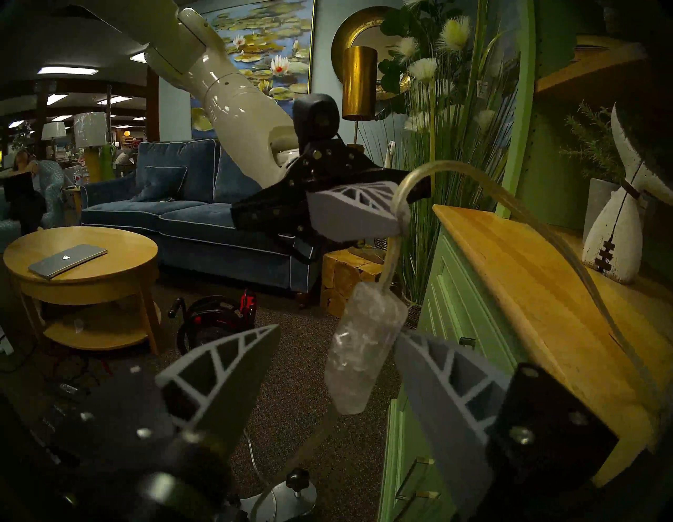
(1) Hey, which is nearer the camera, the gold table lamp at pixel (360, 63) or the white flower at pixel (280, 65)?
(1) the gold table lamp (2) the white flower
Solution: 1
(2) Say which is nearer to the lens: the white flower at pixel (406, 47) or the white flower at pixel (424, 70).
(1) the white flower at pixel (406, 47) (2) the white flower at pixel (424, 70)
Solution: 2
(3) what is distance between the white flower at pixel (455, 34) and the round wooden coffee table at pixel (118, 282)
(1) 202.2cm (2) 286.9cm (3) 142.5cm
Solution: 3
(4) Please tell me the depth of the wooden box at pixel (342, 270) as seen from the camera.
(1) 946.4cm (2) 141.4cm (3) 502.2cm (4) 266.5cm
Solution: 2
